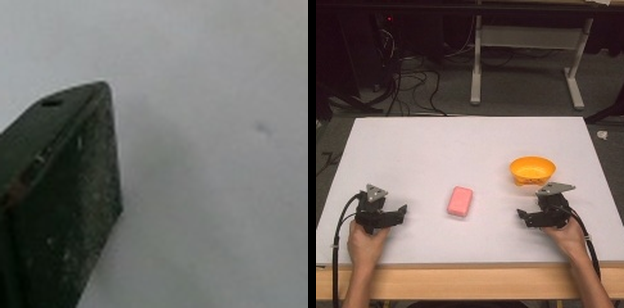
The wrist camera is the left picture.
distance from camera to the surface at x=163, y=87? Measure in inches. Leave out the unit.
5

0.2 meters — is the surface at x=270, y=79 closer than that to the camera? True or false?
True

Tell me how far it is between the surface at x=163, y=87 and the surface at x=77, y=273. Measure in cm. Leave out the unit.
4

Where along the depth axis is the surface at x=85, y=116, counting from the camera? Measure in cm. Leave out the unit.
8

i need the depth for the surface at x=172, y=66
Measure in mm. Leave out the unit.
116

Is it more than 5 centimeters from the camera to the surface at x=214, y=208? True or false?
True

